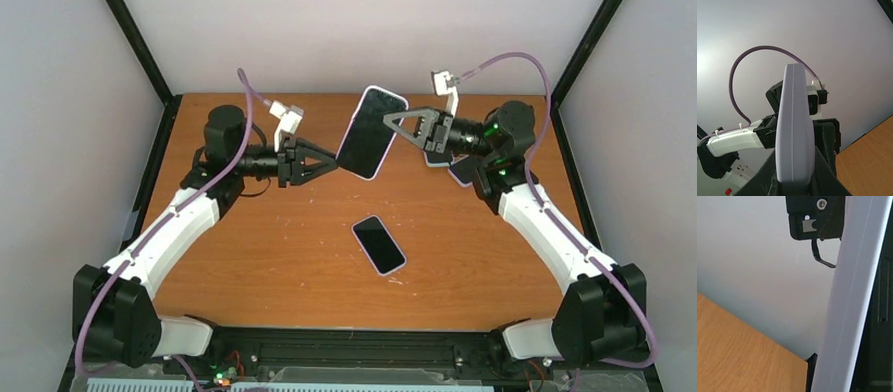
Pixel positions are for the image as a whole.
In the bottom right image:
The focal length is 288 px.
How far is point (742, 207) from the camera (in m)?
0.683
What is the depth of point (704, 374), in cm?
54.1
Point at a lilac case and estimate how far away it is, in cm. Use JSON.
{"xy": [858, 294], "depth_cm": 8.3}
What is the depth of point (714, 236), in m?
0.718
